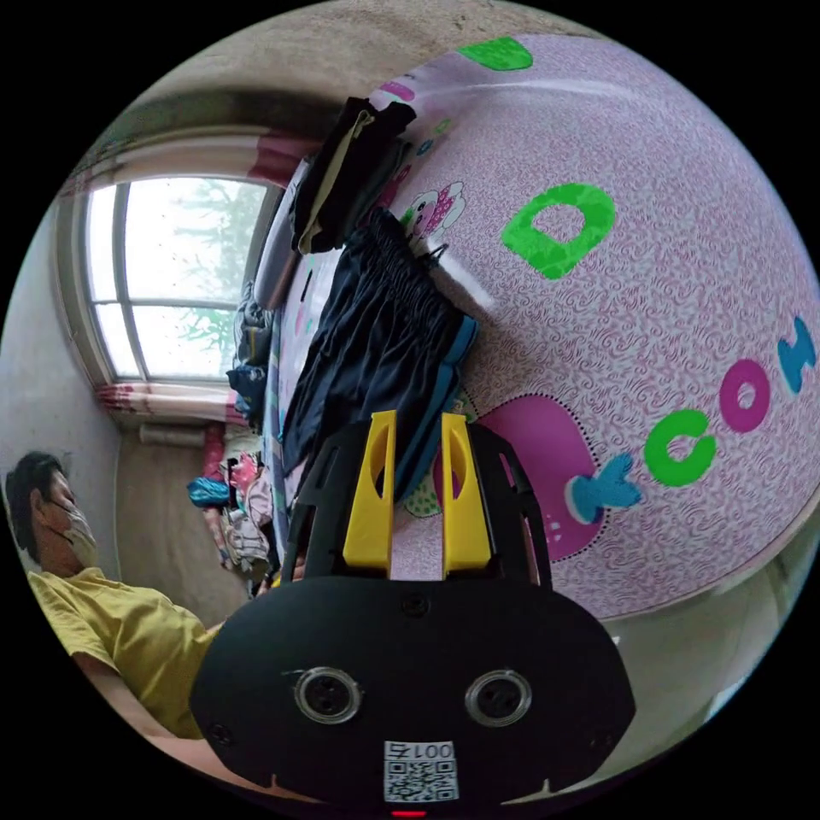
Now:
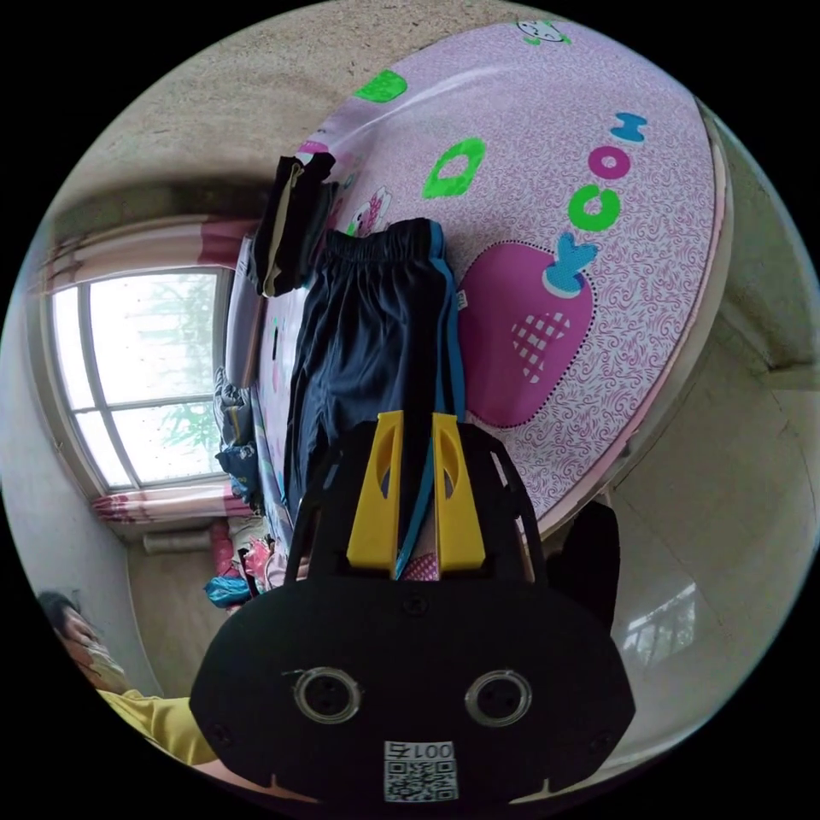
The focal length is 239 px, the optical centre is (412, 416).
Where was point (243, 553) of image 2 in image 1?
[232, 463]
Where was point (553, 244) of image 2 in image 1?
[605, 457]
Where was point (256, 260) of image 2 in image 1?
[297, 211]
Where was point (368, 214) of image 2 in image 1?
[432, 211]
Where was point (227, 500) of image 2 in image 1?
[229, 407]
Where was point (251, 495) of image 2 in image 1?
[252, 415]
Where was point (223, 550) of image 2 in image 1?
[214, 452]
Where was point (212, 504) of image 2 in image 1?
[214, 408]
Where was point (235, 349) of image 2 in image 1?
[268, 272]
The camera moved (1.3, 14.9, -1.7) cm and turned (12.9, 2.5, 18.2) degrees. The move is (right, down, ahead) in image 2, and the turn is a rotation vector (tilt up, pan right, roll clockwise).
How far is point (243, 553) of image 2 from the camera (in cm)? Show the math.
Match in image 1: (232, 463)
Lens distortion: too large to triangulate
Depth ≈ 180.1 cm
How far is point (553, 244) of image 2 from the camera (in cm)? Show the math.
Match in image 1: (605, 457)
Lens distortion: too large to triangulate
Depth ≈ 13.9 cm
